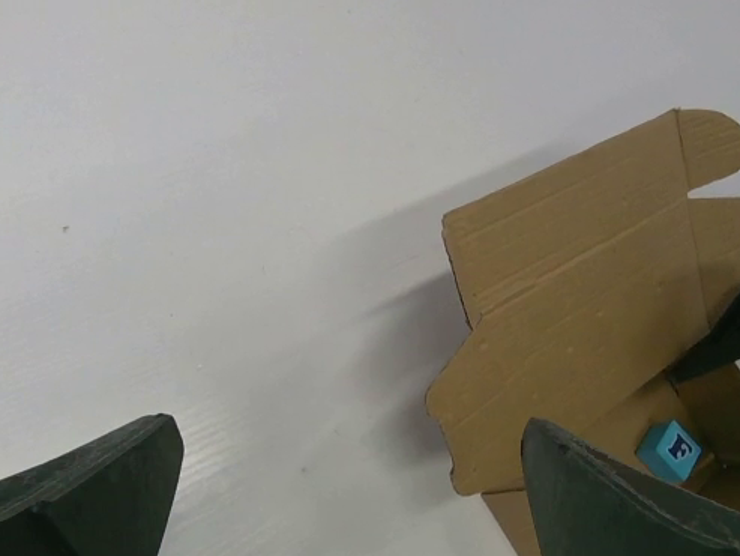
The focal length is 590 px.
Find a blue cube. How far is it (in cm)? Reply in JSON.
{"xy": [668, 448], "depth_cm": 37.4}
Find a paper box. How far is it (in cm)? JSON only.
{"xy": [586, 296], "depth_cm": 30.7}
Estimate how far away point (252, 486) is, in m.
0.302
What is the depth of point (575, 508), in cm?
11.2
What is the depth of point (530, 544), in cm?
32.6
